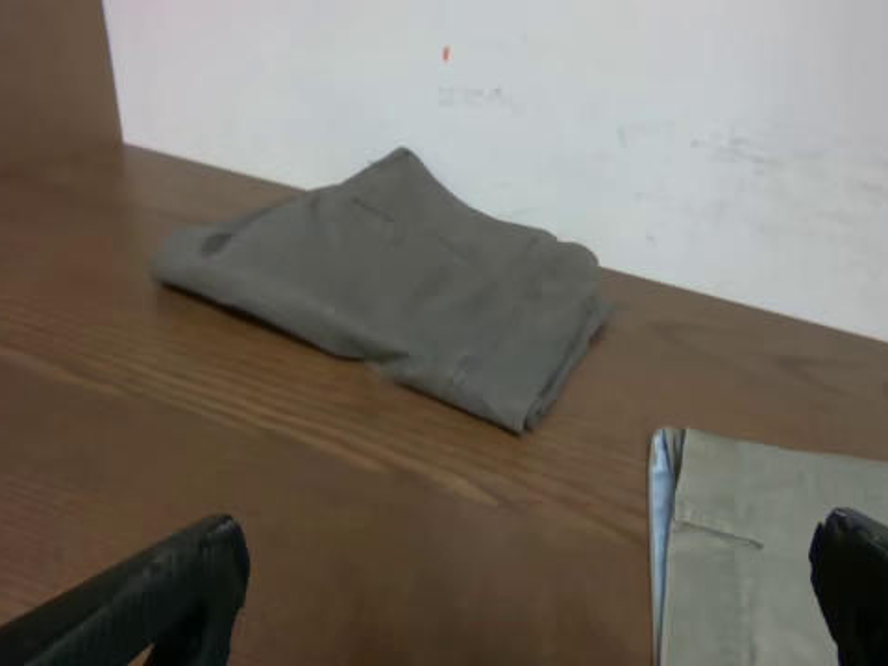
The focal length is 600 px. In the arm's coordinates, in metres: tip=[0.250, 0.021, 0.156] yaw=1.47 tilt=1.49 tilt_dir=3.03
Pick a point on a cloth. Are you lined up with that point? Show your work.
Cloth: at (430, 289)
Going straight down, the gripper lands: below the picture
Gap right in the picture: about -0.048 m
Gap up in the picture: about 0.335 m
Picture right, in the arm's axes = (cos(yaw), sin(yaw)) = (cos(1.47), sin(1.47)) = (0.101, 0.995)
Picture up, in the arm's axes = (-sin(yaw), cos(yaw)) = (-0.995, 0.101)
Move = gap right * picture right + gap up * picture up = -0.048 * (0.101, 0.995) + 0.335 * (-0.995, 0.101) = (-0.338, -0.014) m
Target = tip + move = (0.250, 0.021) + (-0.338, -0.014) = (-0.088, 0.007) m
Distance to move = sqrt((-0.338)^2 + (-0.014)^2) = 0.338 m
Lined up (within 0.02 m)? 0.338 >= 0.02, so no
